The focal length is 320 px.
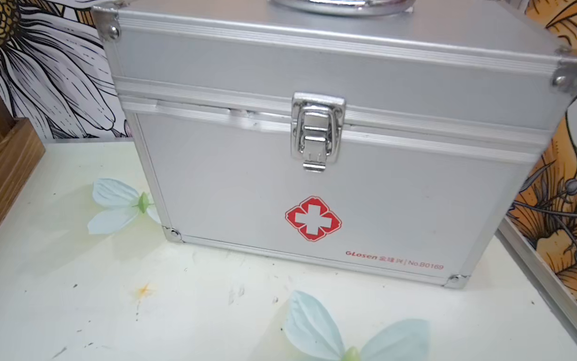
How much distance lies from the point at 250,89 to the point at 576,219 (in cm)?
33.2

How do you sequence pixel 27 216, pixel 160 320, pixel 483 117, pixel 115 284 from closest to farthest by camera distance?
pixel 483 117 < pixel 160 320 < pixel 115 284 < pixel 27 216

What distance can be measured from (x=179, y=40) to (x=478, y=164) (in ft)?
0.58

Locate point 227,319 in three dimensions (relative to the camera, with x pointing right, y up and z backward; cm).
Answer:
(-4.4, -9.4, -22.2)

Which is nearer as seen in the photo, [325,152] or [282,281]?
[325,152]

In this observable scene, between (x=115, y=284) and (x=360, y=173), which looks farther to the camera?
(x=115, y=284)

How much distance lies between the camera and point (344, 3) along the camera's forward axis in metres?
0.20

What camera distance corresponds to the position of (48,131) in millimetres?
445

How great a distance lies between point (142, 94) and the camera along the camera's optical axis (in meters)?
0.21

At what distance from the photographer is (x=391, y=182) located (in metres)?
0.20

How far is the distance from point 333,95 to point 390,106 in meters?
0.03

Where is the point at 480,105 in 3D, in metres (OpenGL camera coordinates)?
(0.099, 0.035, -0.164)

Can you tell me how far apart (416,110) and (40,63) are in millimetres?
428

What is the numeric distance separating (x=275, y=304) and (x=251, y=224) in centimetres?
6.0

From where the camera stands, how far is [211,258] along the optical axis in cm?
26.4

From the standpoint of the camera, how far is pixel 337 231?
0.23 metres

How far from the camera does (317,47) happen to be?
0.560ft

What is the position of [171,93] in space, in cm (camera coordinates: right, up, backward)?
(-6.9, 4.7, -20.1)

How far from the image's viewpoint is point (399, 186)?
0.20 metres

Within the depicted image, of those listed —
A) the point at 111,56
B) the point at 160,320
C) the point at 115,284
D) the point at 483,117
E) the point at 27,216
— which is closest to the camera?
the point at 483,117

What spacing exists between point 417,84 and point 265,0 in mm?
113

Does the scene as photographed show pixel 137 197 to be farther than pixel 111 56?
Yes

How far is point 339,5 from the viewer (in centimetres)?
19.5
